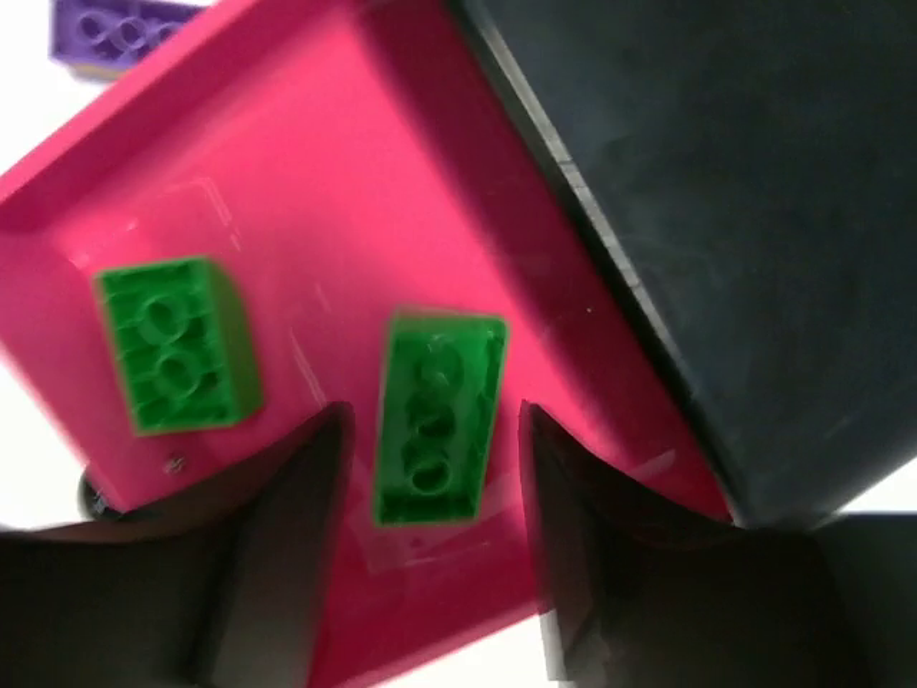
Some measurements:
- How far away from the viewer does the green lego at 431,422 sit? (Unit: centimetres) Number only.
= 14
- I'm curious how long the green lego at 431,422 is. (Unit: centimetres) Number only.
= 6
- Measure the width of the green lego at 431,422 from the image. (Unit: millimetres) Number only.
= 29
